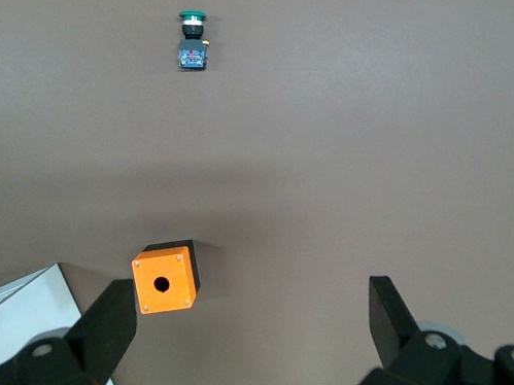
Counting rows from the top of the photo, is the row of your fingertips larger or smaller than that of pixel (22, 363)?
The row number is smaller for the fingertips.

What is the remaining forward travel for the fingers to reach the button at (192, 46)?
Estimated 40.4 cm.

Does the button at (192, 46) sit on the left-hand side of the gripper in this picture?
Yes

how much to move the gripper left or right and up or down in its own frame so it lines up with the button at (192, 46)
Go 10.4 cm to the left and 14.2 cm up.

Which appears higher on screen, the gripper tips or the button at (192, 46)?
In the image, the button at (192, 46) appears higher than the gripper tips.

